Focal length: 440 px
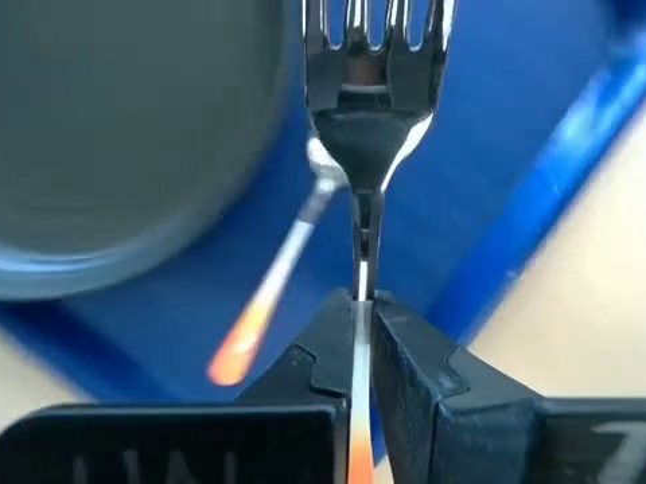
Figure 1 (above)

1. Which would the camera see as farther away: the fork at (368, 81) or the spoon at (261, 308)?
the spoon
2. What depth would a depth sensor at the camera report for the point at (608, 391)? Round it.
about 10 in
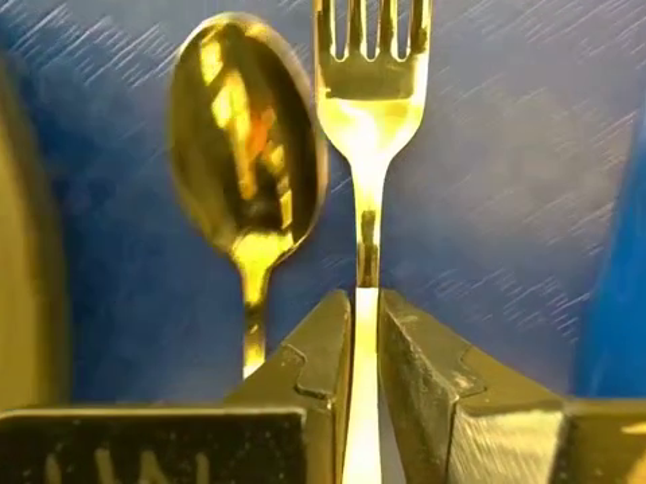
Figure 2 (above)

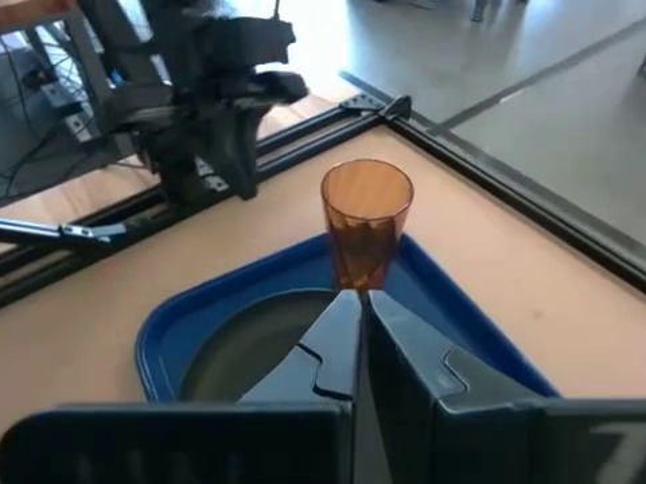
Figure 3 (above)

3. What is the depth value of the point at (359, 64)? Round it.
about 112 in
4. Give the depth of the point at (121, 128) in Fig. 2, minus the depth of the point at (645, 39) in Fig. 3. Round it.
-112 in
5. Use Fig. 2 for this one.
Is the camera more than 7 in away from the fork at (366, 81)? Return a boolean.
false
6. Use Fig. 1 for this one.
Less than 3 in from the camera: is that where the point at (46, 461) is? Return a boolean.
true
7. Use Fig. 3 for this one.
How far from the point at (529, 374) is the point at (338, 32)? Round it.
about 126 in
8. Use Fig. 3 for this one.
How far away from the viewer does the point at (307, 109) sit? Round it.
about 32 in
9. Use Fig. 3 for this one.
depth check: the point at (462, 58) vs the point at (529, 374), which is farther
the point at (462, 58)
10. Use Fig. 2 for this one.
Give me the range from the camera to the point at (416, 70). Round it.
about 4 in
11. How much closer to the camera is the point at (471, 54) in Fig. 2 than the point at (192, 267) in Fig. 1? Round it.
5 in
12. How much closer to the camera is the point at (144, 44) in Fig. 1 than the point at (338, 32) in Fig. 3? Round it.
116 in
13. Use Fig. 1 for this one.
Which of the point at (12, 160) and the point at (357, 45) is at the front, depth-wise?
the point at (357, 45)
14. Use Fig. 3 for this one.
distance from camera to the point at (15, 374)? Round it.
about 19 in
